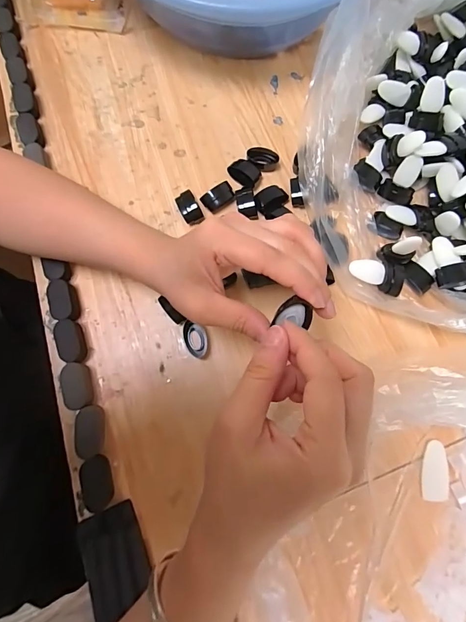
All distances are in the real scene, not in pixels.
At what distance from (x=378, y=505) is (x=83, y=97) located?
49.5 centimetres

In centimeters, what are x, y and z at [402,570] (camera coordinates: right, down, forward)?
(13.6, 19.7, 32.3)

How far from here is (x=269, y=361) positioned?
0.203 metres

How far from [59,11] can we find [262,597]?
601 mm

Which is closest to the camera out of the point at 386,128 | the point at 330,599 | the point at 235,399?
the point at 235,399

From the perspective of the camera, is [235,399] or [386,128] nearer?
[235,399]

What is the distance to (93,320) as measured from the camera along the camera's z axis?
14.00 inches

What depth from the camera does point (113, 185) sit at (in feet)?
1.231

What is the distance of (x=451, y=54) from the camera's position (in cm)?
36.8

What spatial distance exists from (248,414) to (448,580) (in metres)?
0.256

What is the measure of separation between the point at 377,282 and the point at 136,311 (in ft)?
0.749

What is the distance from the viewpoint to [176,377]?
0.346 metres

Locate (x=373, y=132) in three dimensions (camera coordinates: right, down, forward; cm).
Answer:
(15.3, -19.7, 36.6)

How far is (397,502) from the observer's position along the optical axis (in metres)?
0.328

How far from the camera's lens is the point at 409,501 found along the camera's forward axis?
32.7 centimetres

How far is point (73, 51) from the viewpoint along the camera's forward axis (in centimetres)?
40.3

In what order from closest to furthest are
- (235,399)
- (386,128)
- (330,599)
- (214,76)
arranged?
1. (235,399)
2. (330,599)
3. (386,128)
4. (214,76)

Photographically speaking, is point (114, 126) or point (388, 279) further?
point (114, 126)

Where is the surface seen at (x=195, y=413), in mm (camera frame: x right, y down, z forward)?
(-31, 82, 339)

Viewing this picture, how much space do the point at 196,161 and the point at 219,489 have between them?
0.314 meters

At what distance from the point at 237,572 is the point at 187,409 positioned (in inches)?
5.76

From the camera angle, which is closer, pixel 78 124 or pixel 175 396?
pixel 175 396

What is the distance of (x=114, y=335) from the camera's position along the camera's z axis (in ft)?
1.159
